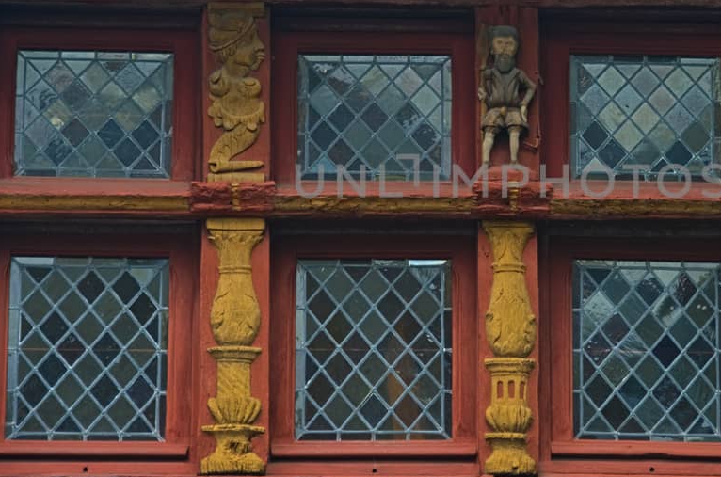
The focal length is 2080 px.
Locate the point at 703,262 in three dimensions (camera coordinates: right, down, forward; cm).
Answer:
(116, 8, 696)

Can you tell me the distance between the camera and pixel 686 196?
687 cm

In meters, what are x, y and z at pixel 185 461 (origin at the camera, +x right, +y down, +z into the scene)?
(-0.56, 0.72, 6.79)

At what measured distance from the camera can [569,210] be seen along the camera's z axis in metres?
6.85

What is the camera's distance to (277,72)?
7.06 meters

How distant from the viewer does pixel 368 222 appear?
6935 millimetres

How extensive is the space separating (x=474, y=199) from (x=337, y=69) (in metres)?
0.69

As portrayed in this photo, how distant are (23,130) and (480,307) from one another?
1.65 metres

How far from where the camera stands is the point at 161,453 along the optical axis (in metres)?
6.79

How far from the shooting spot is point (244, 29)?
6984 mm

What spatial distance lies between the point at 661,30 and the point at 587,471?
60.5 inches

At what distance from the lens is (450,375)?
22.6ft

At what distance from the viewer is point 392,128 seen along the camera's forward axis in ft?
23.1

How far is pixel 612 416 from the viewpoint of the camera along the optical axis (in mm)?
6854

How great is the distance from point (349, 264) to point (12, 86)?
1.28 metres

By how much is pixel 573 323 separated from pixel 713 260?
1.72 feet

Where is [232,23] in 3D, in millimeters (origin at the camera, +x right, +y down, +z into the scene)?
(-430, -719, 6991)

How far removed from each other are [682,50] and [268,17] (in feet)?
4.66
